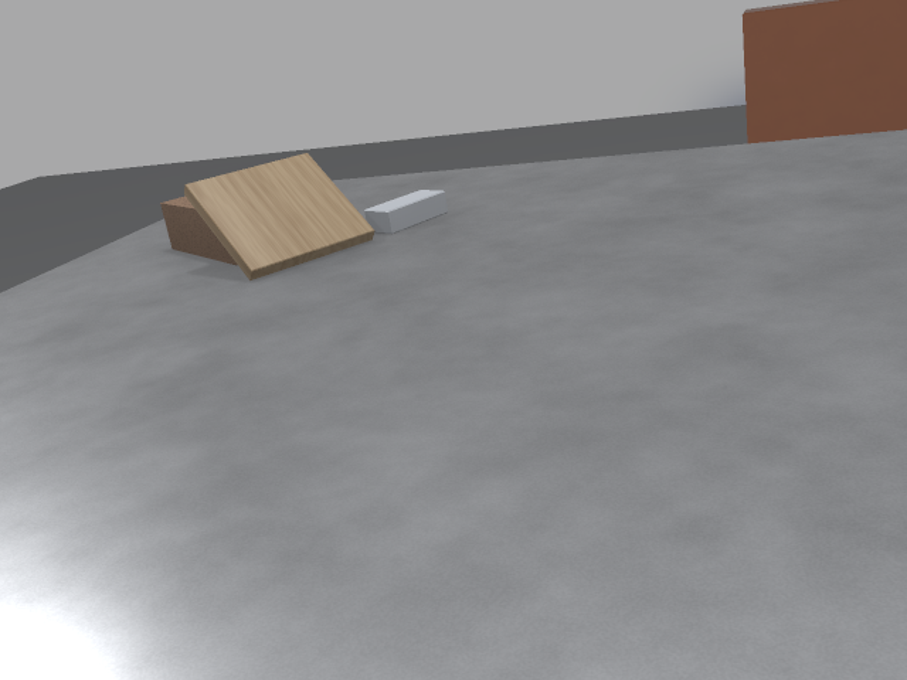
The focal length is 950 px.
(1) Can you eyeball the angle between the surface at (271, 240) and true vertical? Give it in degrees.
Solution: 53
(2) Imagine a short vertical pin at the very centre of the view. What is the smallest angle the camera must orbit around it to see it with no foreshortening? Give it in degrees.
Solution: 20
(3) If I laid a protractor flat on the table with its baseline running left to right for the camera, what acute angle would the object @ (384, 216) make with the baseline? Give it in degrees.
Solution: 47
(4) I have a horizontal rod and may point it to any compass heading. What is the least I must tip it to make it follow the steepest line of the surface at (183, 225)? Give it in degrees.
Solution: 90
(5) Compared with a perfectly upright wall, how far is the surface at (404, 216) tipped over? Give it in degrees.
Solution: 0
